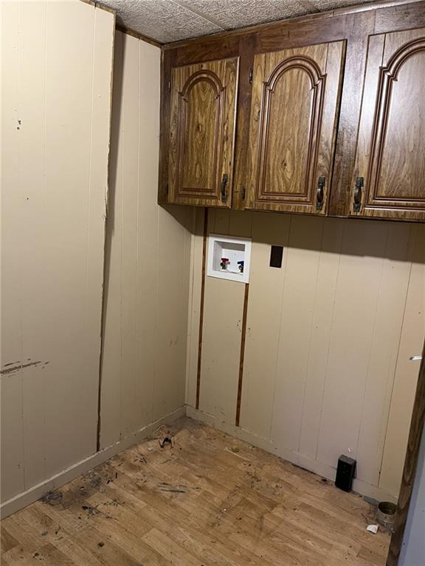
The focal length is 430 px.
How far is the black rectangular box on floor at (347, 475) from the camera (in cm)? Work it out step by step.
Edges: (348, 456), (342, 490)
Physical size ≈ 18.0 cm
Apparent size = √((348 - 342)² + (490 - 456)²) = 35 px
Depth = focal length · physical size / apparent size = 430 · 18.0 / 35 = 221.1 cm
